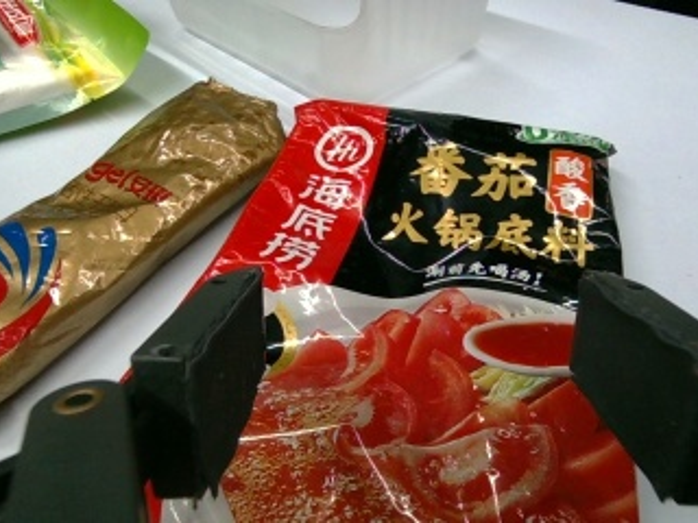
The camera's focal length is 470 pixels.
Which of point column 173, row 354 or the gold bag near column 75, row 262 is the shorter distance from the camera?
point column 173, row 354
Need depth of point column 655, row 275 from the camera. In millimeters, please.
183
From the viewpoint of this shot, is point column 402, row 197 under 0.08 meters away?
No
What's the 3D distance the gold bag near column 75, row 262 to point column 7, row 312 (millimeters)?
26
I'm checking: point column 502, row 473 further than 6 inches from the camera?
No
